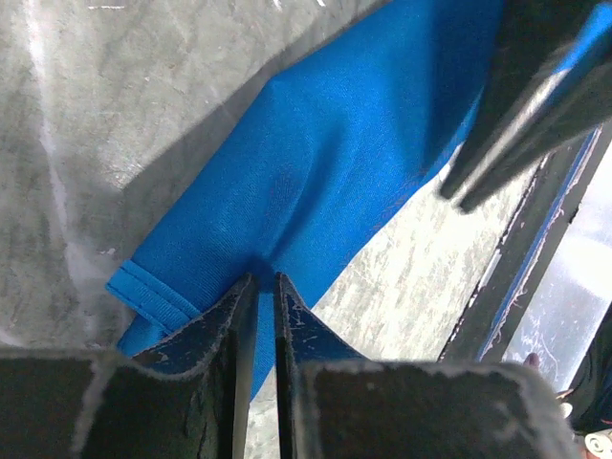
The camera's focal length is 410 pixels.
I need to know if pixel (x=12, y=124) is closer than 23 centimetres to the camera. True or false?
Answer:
True.
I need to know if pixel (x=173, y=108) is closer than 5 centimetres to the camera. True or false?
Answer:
False.
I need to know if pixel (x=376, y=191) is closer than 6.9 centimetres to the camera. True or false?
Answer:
False.
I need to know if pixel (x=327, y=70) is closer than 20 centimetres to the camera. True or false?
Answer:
True.
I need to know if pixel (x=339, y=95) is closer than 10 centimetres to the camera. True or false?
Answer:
False.
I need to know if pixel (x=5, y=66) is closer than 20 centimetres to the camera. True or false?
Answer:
True.
